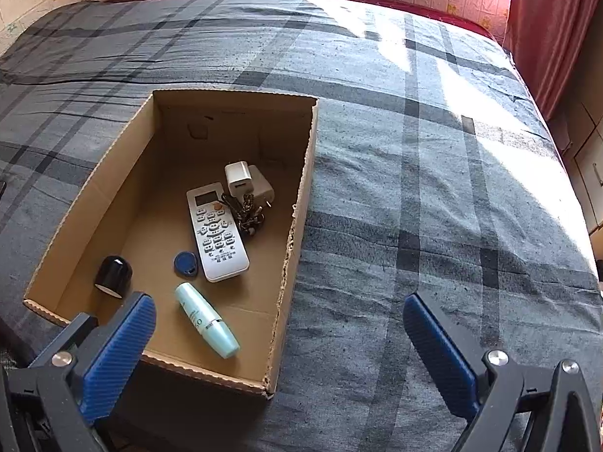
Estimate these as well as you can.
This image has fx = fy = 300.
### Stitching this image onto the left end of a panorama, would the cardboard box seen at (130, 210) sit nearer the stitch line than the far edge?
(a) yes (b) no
(b)

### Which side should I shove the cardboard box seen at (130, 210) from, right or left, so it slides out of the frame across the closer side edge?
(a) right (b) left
(a)

